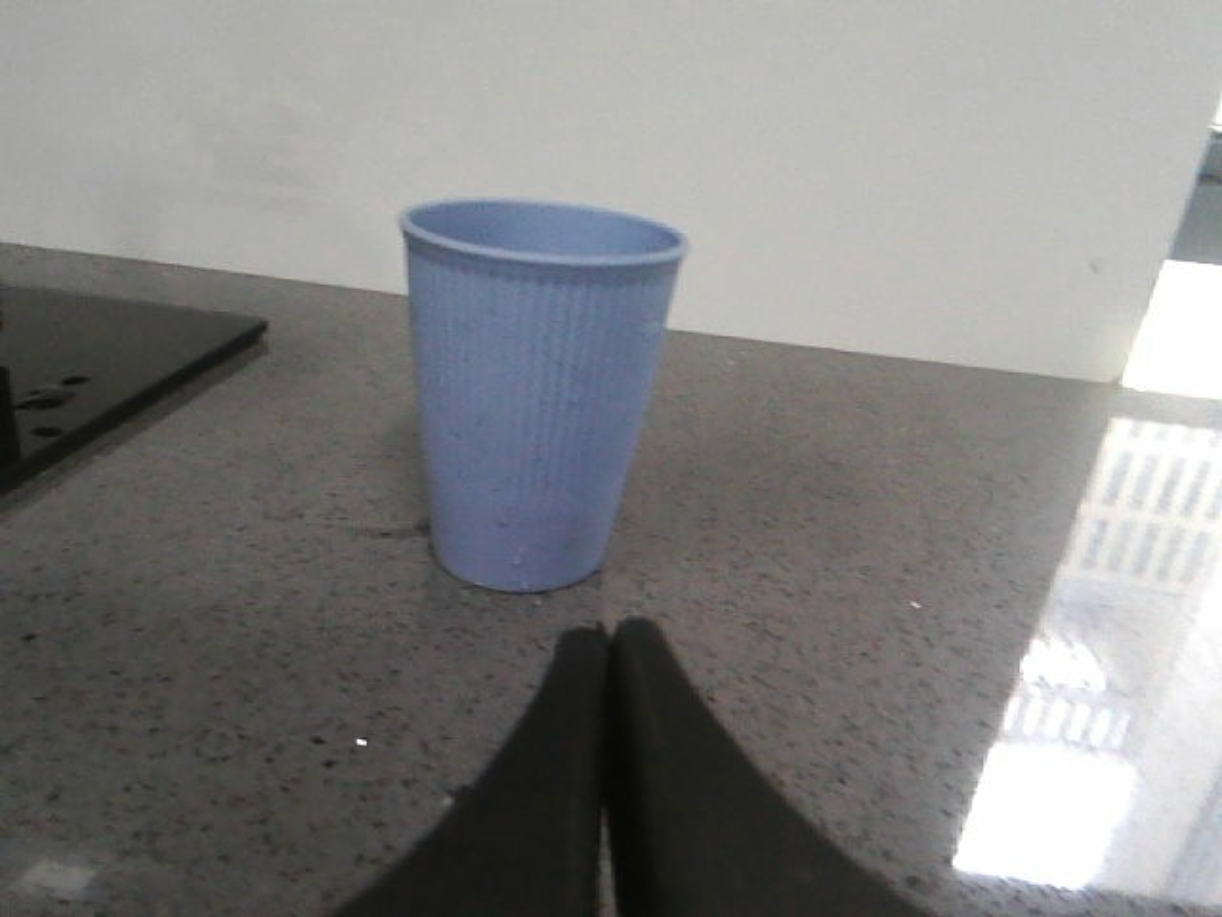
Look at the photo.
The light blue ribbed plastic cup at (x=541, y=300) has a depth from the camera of 23.7 centimetres.
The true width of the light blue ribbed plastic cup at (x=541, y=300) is 6.6 centimetres.
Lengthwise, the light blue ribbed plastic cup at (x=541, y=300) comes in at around 12.4 centimetres.
